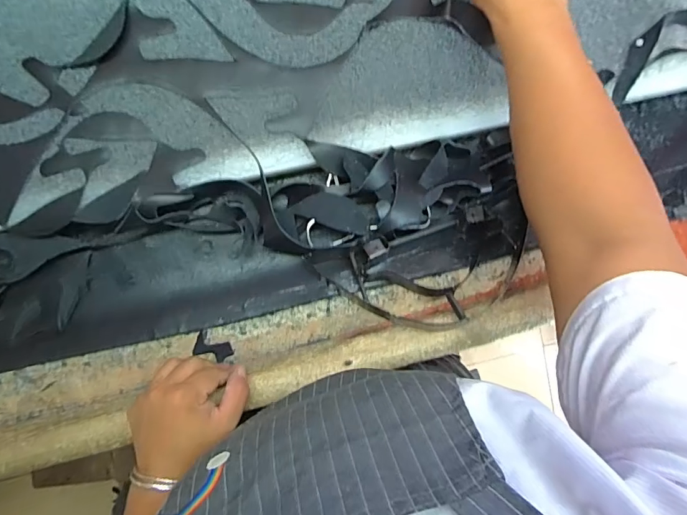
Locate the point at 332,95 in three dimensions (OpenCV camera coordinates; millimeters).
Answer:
(-11, -166, 440)

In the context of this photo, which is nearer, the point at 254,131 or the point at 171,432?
the point at 171,432

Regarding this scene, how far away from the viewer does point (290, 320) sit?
47.0 centimetres

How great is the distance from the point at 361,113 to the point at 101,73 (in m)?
0.255

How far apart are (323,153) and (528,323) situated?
282 millimetres

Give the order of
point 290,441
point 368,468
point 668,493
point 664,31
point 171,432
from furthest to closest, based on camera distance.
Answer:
point 664,31, point 171,432, point 290,441, point 368,468, point 668,493

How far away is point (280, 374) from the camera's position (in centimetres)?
44.1

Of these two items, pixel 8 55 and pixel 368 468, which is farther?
pixel 8 55

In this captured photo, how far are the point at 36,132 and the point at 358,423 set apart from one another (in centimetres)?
40.2

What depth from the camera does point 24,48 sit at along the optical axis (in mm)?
405

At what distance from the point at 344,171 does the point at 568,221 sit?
212mm

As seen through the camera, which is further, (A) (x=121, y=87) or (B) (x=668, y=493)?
(A) (x=121, y=87)

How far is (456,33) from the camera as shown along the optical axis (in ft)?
1.476

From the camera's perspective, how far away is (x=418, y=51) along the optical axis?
1.465 ft

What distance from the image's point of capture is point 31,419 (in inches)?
17.29

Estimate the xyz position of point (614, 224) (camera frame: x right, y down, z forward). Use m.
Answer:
(0.200, -0.024, 0.316)

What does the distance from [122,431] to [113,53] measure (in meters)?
0.369

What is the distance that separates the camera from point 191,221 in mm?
460

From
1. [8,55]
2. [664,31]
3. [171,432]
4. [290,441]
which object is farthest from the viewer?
[664,31]

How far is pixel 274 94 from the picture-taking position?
1.420ft

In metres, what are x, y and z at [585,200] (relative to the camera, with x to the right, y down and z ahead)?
(0.187, -0.044, 0.333)

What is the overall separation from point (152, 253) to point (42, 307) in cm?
12.1

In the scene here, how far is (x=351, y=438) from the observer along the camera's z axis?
0.261m
